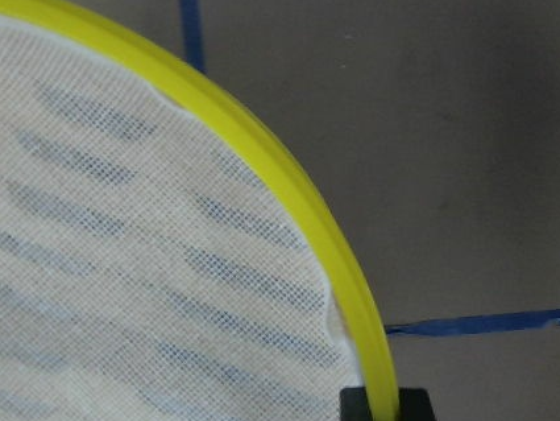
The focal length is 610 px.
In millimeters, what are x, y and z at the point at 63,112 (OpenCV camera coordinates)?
(-55, -25, 163)

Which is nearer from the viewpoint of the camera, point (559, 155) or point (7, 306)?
point (7, 306)

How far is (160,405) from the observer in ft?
0.58

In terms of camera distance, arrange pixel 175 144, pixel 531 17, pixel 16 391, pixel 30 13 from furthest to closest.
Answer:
pixel 531 17 → pixel 16 391 → pixel 175 144 → pixel 30 13

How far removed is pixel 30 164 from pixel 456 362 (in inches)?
9.72

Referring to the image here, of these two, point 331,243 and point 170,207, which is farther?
point 170,207

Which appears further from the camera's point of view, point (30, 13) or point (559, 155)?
point (559, 155)

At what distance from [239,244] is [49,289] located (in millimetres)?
56

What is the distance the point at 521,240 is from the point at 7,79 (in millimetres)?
258

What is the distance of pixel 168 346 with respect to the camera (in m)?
0.17

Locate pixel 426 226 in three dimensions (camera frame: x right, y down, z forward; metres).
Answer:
(0.079, 0.009, 0.325)

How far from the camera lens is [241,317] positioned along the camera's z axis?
0.17 meters

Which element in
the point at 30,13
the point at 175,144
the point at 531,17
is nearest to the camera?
the point at 30,13

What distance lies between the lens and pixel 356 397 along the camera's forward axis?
0.489ft

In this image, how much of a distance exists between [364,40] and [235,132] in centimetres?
20.7

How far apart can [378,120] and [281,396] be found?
18.8cm

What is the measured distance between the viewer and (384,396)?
0.458 feet

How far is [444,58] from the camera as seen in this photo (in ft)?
1.04

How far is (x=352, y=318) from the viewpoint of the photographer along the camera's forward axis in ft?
0.45

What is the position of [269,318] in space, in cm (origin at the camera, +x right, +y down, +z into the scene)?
(-0.3, 3.0, 16.9)

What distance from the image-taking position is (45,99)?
163mm

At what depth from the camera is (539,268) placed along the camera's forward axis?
1.051 ft
